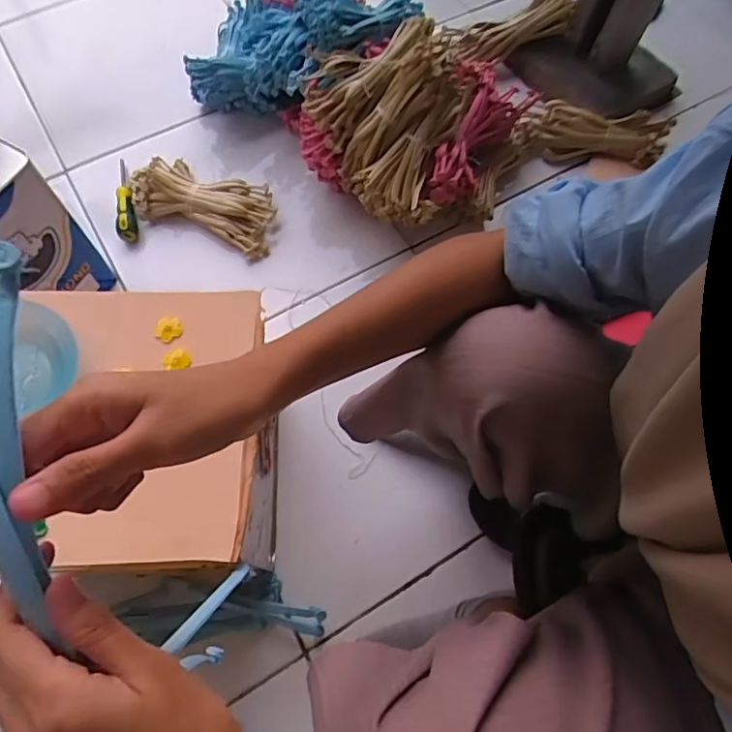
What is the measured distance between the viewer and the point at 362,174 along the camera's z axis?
72.5 cm

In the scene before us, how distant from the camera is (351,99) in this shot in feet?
2.329

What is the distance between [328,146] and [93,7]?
73.3cm

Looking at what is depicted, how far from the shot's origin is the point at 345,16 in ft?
2.362

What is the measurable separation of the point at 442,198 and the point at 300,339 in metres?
0.535

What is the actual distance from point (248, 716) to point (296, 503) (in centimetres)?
22.8

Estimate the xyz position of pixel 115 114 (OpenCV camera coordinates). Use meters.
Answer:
(-0.654, -0.656, 1.422)

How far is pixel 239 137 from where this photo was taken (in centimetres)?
90.1

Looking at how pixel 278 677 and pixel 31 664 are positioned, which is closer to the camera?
pixel 31 664

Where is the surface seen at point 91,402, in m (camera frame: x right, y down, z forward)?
(-0.110, 0.015, 0.218)

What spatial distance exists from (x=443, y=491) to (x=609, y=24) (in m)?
0.720

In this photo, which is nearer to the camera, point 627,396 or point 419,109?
point 627,396

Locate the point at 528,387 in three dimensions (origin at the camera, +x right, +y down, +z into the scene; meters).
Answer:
(0.092, 0.012, 0.309)

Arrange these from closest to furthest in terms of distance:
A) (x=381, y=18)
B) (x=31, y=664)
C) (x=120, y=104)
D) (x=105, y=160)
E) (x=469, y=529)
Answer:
(x=31, y=664) → (x=469, y=529) → (x=381, y=18) → (x=105, y=160) → (x=120, y=104)

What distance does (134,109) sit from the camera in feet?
4.698

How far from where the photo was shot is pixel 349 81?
0.702 meters

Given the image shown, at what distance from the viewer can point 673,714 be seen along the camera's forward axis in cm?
35.4

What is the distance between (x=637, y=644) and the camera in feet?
1.277

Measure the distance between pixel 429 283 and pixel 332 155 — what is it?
48.9 cm

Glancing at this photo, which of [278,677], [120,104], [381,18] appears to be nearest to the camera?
[278,677]

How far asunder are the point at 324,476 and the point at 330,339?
1.395 ft

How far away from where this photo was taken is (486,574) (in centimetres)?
63.1

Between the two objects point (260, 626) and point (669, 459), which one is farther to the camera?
point (260, 626)
